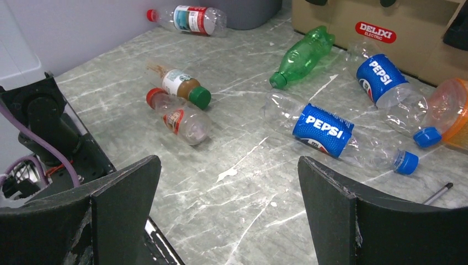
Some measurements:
<question>If the image were flipped left-to-right, on which side of the red-white labelled bottle at (186, 120) would the translucent green plastic bottle at (304, 54) be, right or left? Answer in JSON.</question>
<answer>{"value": "left"}</answer>
<question>Which side of the translucent green plastic bottle at (304, 54) would I tap, right or left as seen in the image, to move it closer to the blue cap at (427, 136)? Answer in JSON.</question>
<answer>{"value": "left"}</answer>
<question>To centre the blue cap at (427, 136), which direction would be counterproductive to pan, left or right? Answer in JSON.</question>
<answer>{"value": "left"}</answer>
